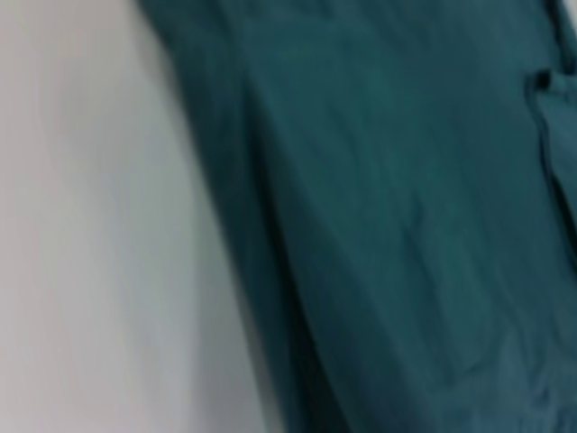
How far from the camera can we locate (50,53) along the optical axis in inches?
7.80

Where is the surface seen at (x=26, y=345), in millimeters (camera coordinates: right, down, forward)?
(-77, 38, 167)

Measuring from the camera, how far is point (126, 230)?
19.6 centimetres

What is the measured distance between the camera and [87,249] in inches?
7.30

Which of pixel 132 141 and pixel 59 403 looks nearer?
pixel 59 403

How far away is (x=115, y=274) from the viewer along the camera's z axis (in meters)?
0.189

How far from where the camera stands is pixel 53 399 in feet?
0.547

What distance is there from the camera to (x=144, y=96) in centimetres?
21.6

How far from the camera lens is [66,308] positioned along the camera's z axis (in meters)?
0.176

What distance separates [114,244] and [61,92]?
0.057 metres

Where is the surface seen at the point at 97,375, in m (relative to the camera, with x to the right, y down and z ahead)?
(-0.059, 0.050, 0.176)

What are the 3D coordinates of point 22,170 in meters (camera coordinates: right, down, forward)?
(-0.084, -0.016, 0.180)

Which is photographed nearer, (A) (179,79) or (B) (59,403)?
(B) (59,403)

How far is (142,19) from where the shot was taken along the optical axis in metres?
0.225

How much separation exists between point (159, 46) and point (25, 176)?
3.17 inches

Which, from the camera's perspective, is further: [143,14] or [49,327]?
[143,14]

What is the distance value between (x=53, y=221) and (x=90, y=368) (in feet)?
0.161

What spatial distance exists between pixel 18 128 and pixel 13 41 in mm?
33

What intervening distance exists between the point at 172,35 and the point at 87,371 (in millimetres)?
138

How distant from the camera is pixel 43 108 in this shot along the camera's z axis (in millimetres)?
190

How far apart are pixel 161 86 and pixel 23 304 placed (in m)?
0.100
